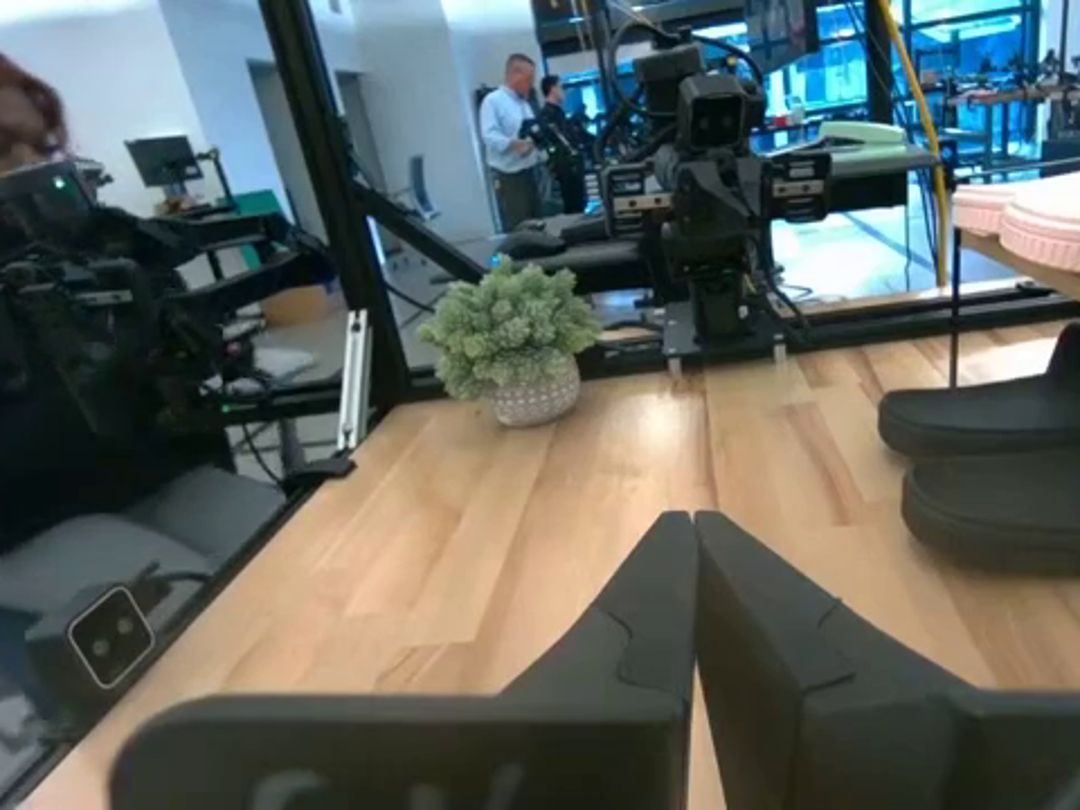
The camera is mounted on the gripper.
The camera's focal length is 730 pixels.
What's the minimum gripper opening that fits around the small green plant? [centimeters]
9.5
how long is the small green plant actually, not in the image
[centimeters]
13.8
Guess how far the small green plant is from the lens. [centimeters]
61.0
